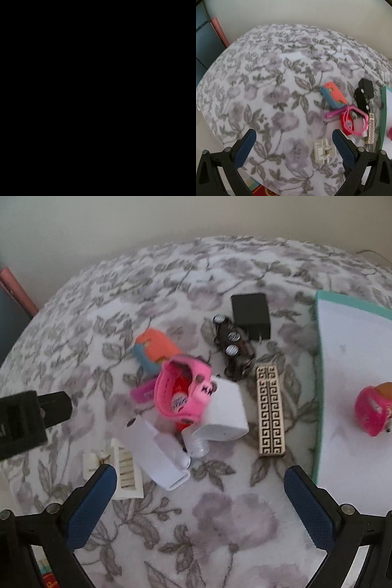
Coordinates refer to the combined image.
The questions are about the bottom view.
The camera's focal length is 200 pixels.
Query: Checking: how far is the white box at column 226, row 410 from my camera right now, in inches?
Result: It's 5.7 inches away.
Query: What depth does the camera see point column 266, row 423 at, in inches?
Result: The depth is 5.9 inches.
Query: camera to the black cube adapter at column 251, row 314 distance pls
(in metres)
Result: It's about 0.196 metres away.
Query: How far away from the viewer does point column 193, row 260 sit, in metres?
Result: Its depth is about 0.356 metres.
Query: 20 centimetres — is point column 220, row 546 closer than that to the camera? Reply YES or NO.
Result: YES
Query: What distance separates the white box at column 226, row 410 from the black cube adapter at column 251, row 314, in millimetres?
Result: Around 113 millimetres, point to point.
